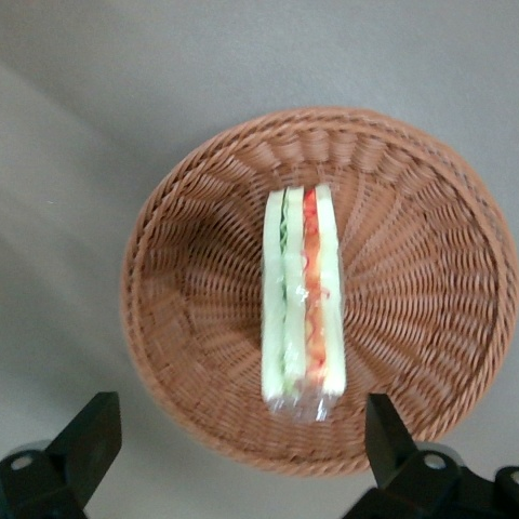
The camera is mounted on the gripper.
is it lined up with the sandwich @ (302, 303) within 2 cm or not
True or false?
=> False
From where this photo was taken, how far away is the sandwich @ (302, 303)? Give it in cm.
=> Approximately 26 cm
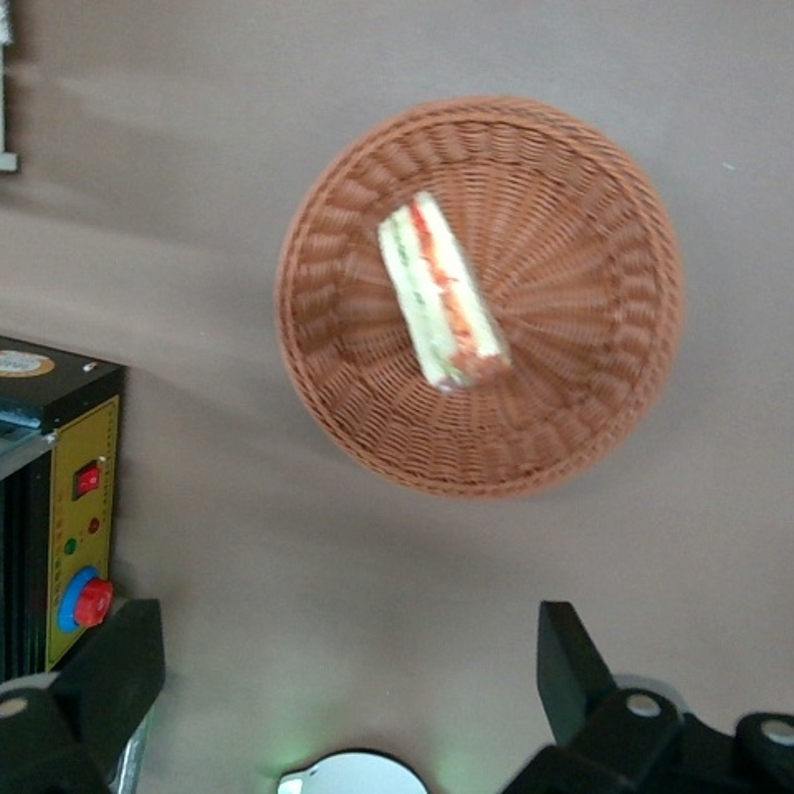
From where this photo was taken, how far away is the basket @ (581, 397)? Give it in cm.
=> Approximately 51 cm
